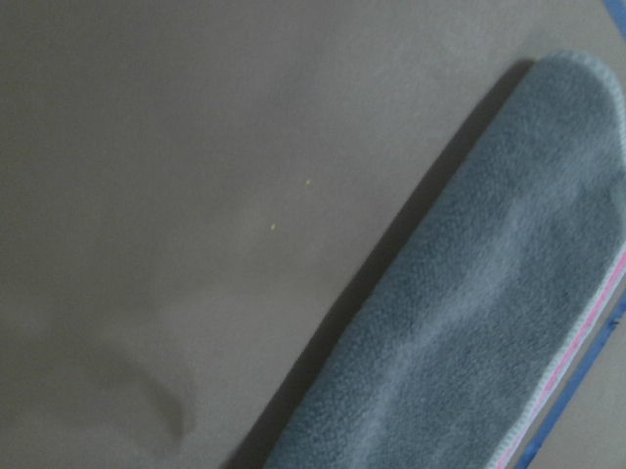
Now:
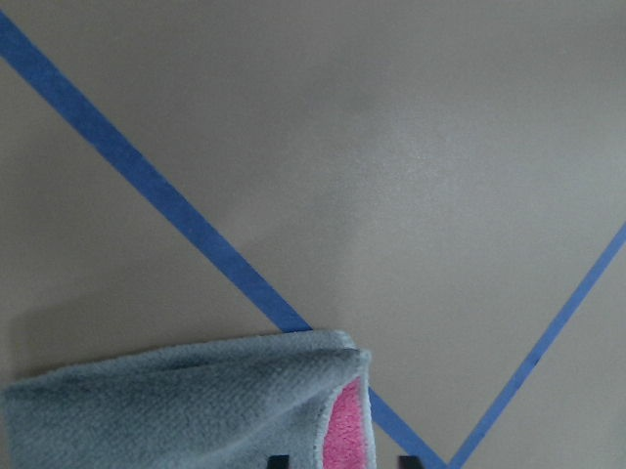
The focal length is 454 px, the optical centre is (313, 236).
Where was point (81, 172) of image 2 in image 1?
out of view
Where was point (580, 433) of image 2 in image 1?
out of view
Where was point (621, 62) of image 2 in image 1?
out of view
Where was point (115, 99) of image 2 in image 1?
out of view
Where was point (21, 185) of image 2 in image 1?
out of view
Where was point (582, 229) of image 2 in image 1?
out of view
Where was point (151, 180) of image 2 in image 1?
out of view
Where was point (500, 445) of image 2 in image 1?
out of view
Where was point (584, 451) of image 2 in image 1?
out of view
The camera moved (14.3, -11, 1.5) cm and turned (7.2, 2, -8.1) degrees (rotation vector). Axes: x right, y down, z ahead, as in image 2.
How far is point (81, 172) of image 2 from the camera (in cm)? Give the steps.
Match in image 1: out of view, so can't triangulate
Depth by eye ≈ 15.9 cm
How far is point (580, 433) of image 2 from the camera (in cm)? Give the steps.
Match in image 1: out of view, so can't triangulate
Depth by eye ≈ 28.4 cm
